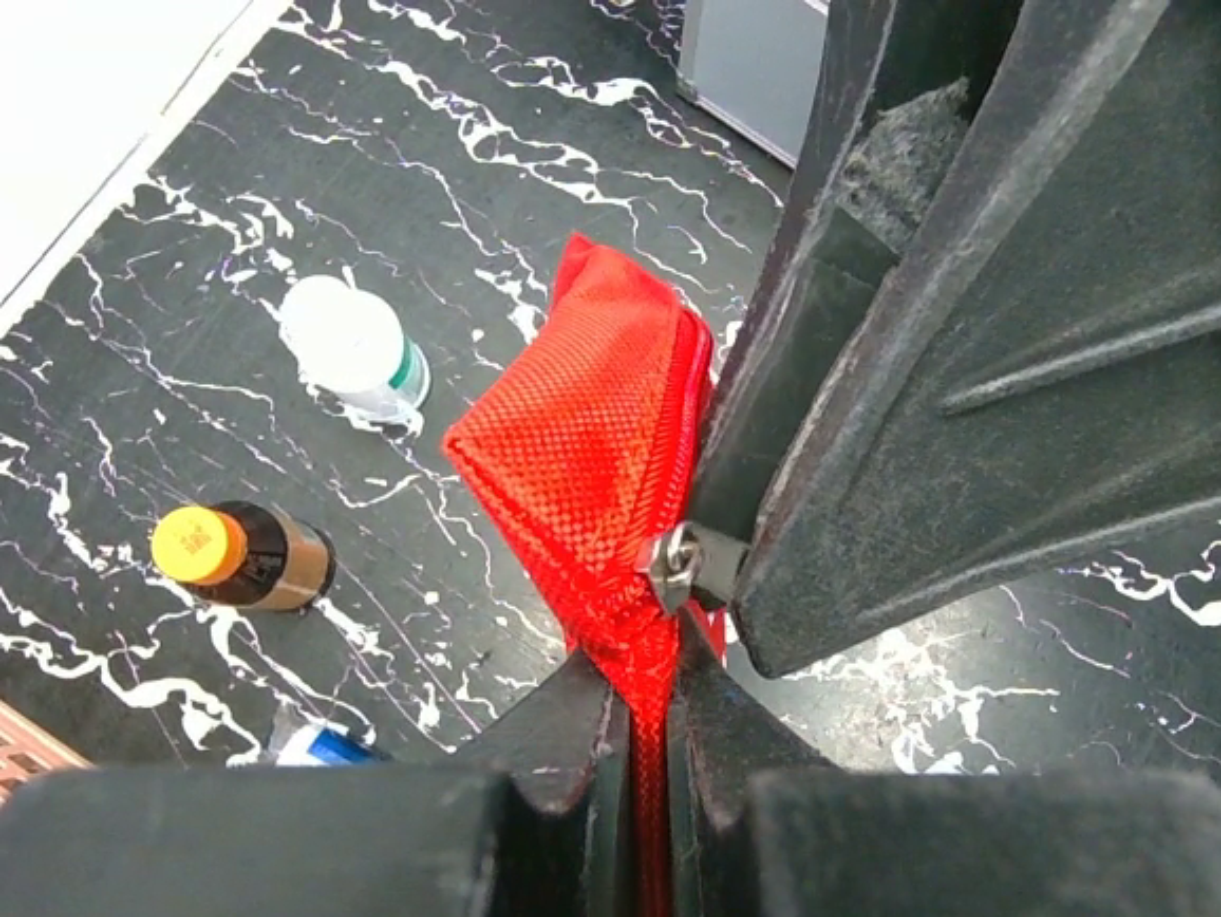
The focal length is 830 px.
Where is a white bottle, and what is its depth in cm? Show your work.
Location: (345, 337)
Opposite edges: (328, 389), (387, 307)
Apparent span = √((387 - 328)² + (389 - 307)²) = 101 px
Physical span ≈ 4.3 cm
Depth = focal length · physical span / apparent span = 830 · 4.3 / 101 = 35.3 cm
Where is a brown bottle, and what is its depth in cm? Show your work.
Location: (241, 554)
Opposite edges: (236, 604), (251, 504)
Apparent span = √((251 - 236)² + (604 - 504)²) = 101 px
Physical span ≈ 4.1 cm
Depth = focal length · physical span / apparent span = 830 · 4.1 / 101 = 33.7 cm
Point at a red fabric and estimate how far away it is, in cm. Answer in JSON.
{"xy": [575, 453], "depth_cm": 9.3}
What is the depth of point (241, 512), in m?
0.34
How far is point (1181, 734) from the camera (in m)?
0.42
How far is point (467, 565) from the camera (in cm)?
41.0
